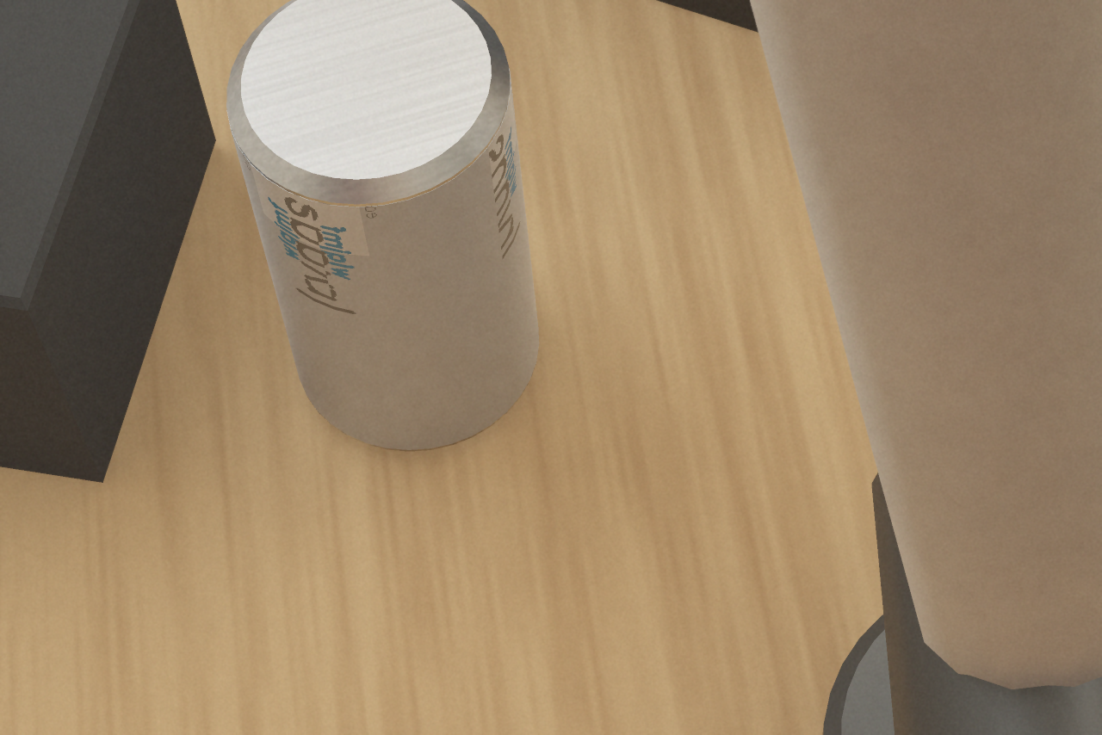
Is the spot at (974, 560) nearer the camera than the can at (391, 213), or is it the reverse?
spot at (974, 560)

Can you measure the spot at (583, 116) to the can at (391, 213)? In centimetres, please. No need to be exact. Leave out the unit.
16

What's the length of the vector from the spot at (1, 596) to the spot at (904, 645)? In centimetres, please. No need to be exact. Leave out the unit.
25

Range to the spot at (448, 194)? In centimetres, please. No need to be exact. Leave out the unit.
56

Is the spot at (904, 645) set back farther from the camera than the spot at (1, 596)? Return a boolean.
False

Quick one: the spot at (780, 130) nearer the lens than the spot at (877, 299)? Return a boolean.
False

Find the distance between the spot at (583, 116) and the camera. In centimetres, please. No need to be exact. Leave out the unit.
71

What distance is there between the spot at (780, 130) and the spot at (974, 560)? In centimetres, please. No need to be exact. Leave out the unit.
29

